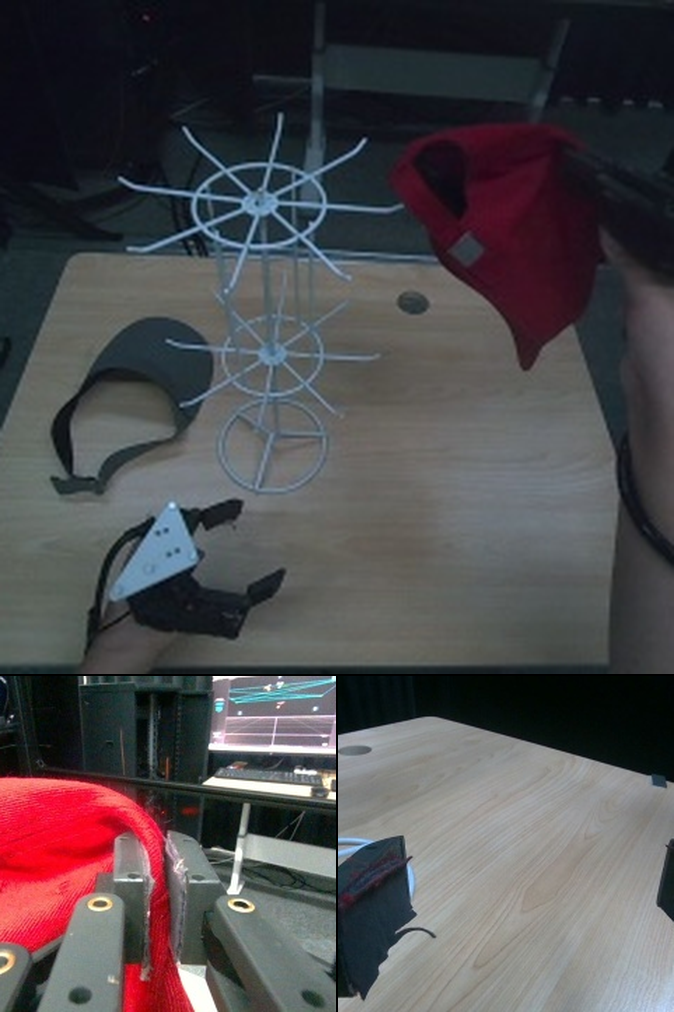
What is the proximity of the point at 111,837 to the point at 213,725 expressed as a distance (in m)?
1.512

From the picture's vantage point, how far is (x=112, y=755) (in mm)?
1516

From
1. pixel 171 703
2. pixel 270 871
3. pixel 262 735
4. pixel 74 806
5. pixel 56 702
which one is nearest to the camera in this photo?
pixel 74 806

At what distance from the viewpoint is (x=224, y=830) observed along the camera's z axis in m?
2.259

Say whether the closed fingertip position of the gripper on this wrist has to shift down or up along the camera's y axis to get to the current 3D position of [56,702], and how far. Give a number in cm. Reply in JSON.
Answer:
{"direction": "up", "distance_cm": 66.0}

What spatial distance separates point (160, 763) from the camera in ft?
6.991

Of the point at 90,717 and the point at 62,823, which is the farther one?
the point at 90,717

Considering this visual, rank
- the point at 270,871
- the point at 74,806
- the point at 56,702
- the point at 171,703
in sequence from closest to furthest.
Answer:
the point at 74,806 < the point at 56,702 < the point at 171,703 < the point at 270,871

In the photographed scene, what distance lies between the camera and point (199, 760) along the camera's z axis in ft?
5.268

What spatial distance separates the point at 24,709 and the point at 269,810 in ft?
4.878

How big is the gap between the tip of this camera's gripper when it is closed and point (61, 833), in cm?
4.3

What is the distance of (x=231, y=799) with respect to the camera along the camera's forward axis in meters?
1.101

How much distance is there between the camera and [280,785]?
4.221ft

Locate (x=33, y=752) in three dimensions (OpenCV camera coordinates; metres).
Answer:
(-0.643, -0.439, 1.373)

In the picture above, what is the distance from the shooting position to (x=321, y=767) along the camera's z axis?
1501mm

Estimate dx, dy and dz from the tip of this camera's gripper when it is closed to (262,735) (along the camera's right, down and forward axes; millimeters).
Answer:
(432, -502, 1351)

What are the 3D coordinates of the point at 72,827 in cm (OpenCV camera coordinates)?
(-4.2, -0.7, 12.9)

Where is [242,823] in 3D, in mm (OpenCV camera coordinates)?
(386, -107, 1681)

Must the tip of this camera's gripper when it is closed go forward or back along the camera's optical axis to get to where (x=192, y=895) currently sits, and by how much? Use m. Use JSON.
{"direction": "back", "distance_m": 0.033}

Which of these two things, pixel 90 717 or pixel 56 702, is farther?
pixel 90 717

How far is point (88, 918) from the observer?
66 mm

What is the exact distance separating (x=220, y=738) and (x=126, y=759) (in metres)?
0.466

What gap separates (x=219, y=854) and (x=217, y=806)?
1.149 feet

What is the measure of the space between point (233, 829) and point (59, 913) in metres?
2.170

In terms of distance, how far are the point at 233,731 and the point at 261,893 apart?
96.9 centimetres

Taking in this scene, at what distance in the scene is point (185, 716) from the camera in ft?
5.931

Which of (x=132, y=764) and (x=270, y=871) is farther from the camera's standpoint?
(x=270, y=871)
